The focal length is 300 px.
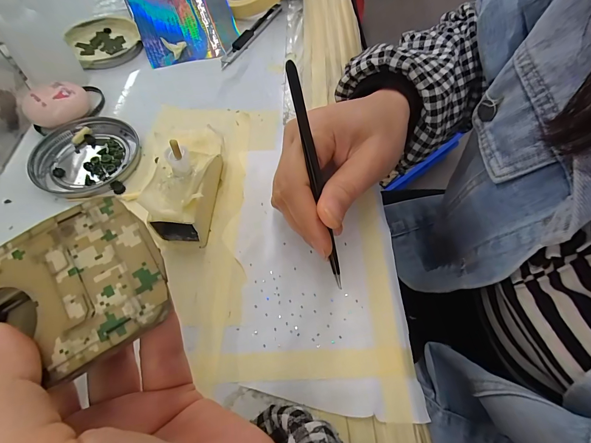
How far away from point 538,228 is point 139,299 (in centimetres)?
22.7

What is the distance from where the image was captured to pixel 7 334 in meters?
0.09

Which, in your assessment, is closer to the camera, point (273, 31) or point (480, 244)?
point (480, 244)

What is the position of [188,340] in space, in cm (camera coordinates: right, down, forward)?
(-6.3, 7.0, 17.8)

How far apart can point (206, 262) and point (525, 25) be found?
284mm

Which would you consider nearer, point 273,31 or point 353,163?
point 353,163

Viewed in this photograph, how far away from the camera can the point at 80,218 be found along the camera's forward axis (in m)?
0.10

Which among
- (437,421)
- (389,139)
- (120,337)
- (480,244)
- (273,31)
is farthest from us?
(273,31)

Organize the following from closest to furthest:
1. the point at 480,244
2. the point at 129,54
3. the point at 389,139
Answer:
the point at 389,139 < the point at 480,244 < the point at 129,54

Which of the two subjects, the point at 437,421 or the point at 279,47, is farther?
the point at 279,47

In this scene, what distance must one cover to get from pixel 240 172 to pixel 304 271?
0.320 feet

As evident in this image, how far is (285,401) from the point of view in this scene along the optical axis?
0.537 ft

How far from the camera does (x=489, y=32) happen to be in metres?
0.26

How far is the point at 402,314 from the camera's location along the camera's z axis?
0.628 feet

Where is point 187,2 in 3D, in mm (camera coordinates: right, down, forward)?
(-118, -240, 332)

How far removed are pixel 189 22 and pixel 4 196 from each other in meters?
0.24

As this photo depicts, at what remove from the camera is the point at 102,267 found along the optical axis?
10.2 centimetres

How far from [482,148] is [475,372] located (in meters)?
0.17

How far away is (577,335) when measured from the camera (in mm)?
169

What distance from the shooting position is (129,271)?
0.334 ft

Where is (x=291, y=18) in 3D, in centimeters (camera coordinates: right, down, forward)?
(-0.4, -24.1, 36.0)

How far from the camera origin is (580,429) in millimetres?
139

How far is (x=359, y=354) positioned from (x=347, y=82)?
20.8cm
